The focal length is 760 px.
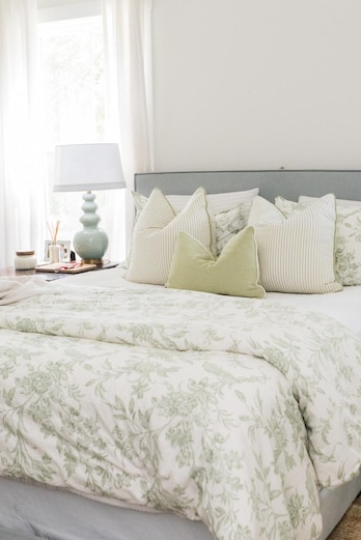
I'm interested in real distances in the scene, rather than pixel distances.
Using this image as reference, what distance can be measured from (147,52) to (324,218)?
175cm

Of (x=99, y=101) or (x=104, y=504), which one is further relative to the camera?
(x=99, y=101)

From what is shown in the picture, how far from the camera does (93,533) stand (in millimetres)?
2116

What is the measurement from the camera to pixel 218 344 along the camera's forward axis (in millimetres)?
2210

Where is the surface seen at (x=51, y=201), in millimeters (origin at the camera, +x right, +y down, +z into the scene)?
(-856, -457, 5092)

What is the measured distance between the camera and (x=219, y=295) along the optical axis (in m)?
3.01

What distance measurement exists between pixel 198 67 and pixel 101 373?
2.75 meters

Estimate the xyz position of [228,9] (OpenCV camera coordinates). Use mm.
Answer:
(272, -1470, 4251)

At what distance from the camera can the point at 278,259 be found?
3.34m

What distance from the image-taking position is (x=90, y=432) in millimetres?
2029

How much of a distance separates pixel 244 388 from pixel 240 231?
158 centimetres

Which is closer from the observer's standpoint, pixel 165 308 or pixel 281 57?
pixel 165 308

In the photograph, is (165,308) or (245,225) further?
(245,225)

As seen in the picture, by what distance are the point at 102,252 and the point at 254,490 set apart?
9.08 feet

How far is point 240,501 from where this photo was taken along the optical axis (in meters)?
1.76

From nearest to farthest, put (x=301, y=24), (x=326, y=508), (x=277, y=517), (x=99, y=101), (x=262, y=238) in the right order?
(x=277, y=517) < (x=326, y=508) < (x=262, y=238) < (x=301, y=24) < (x=99, y=101)

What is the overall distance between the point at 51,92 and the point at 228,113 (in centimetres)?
136

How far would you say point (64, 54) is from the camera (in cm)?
495

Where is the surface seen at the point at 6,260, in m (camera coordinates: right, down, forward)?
(-1.15, -0.06, 5.09)

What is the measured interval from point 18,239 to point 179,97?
1.47 metres

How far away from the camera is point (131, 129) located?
4525 millimetres

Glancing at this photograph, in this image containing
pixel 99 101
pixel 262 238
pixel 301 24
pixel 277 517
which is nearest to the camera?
pixel 277 517

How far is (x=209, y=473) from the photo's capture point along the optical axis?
1806 mm
